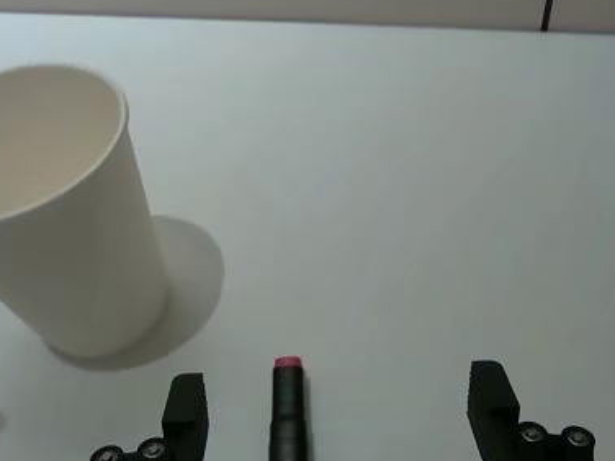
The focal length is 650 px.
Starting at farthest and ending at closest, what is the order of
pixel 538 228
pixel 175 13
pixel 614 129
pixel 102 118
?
1. pixel 175 13
2. pixel 614 129
3. pixel 538 228
4. pixel 102 118

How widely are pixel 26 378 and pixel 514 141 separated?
0.936 feet

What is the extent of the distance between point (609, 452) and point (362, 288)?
0.128 meters

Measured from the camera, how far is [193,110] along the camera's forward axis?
16.30 inches

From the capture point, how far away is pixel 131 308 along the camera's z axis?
0.284 m

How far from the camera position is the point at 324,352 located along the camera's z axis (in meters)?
0.299

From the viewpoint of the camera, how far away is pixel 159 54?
454 mm

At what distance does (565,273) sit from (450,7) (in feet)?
0.670

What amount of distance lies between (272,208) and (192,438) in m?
0.204

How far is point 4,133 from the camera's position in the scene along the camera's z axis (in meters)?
0.267

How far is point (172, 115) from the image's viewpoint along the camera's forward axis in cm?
41.3

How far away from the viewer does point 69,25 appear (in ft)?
1.604

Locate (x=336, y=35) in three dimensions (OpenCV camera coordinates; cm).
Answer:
(2.0, -13.8, 44.6)

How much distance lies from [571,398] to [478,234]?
93mm

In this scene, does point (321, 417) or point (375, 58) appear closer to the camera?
point (321, 417)

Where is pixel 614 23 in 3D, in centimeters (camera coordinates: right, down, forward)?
(20.1, -13.6, 40.9)

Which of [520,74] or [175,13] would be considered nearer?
[520,74]

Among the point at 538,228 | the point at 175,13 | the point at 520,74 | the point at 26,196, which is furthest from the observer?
the point at 175,13

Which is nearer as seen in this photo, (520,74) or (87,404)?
(87,404)

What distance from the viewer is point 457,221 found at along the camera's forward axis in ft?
1.123

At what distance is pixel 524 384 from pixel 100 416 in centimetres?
18.7

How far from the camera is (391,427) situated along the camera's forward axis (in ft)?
0.917

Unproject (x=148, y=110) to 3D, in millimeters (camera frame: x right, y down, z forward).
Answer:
(-104, -79, 419)
